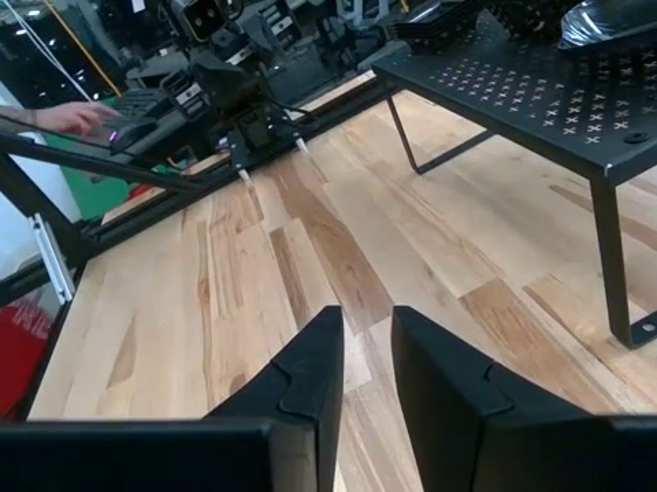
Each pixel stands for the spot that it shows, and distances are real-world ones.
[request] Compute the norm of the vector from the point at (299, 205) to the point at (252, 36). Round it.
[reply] 21cm
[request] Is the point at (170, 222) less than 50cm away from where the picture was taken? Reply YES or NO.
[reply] NO
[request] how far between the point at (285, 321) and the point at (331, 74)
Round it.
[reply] 404cm
